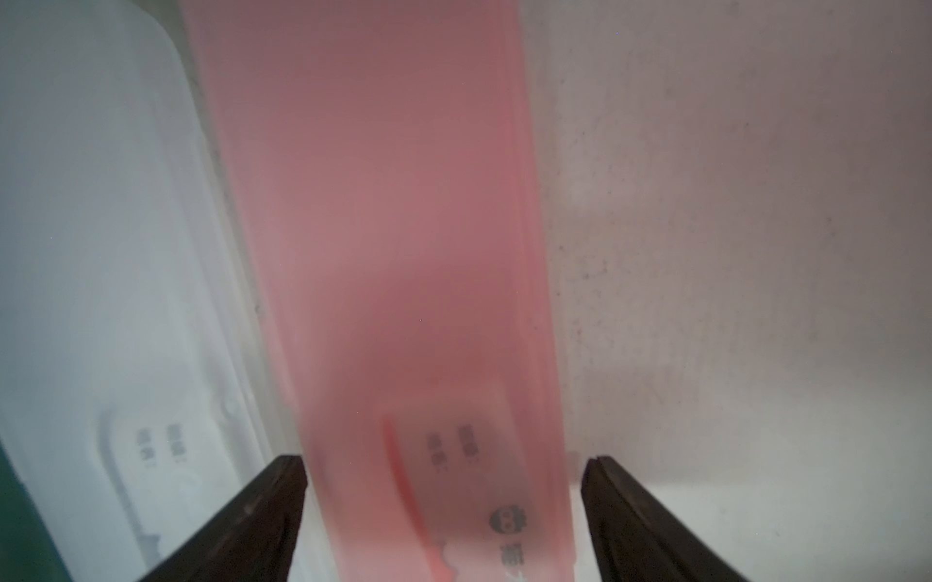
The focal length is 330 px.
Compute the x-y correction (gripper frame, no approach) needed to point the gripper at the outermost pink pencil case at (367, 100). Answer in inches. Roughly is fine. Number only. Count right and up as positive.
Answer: -1, 4
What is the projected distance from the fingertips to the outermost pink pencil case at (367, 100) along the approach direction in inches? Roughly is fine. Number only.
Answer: 2
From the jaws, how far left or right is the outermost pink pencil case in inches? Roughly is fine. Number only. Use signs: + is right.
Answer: -1
